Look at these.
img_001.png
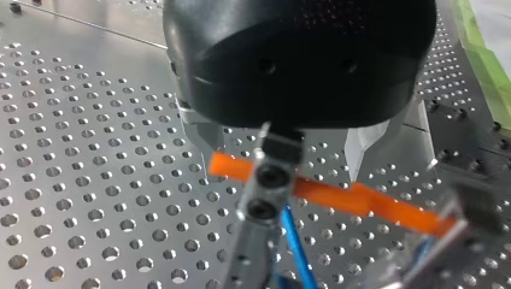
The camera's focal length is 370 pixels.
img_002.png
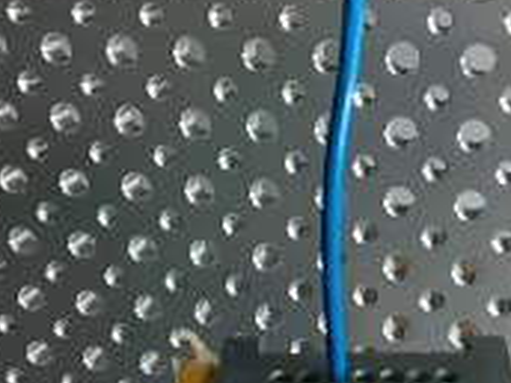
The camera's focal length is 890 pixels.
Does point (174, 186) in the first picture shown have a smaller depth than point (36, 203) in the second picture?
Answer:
Yep
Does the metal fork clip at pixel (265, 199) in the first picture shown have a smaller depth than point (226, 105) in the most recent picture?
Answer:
Yep
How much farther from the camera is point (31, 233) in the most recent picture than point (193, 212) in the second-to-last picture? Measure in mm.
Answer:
55 millimeters
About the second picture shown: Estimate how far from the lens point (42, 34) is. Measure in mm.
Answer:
268 millimeters
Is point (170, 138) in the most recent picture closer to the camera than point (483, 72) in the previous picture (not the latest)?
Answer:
Yep
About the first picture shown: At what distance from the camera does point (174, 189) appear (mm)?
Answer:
245 millimeters
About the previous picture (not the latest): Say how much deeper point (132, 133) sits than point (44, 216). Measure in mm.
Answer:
62 millimeters
